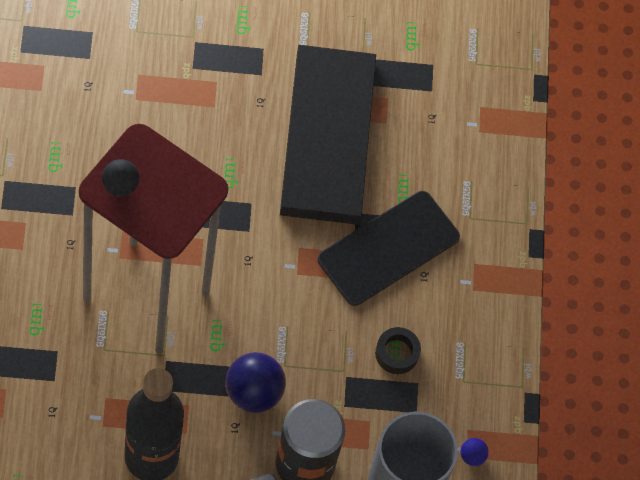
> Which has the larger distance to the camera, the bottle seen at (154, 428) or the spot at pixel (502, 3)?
the spot at pixel (502, 3)
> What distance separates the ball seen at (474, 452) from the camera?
280 centimeters
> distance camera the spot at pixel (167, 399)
260 centimeters
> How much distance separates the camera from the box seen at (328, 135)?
294 centimeters
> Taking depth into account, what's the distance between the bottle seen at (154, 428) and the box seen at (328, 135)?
47 centimeters
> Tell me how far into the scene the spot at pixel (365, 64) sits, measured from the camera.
299 centimeters
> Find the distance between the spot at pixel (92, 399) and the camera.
281 centimeters
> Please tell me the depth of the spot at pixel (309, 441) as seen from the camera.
269 centimeters
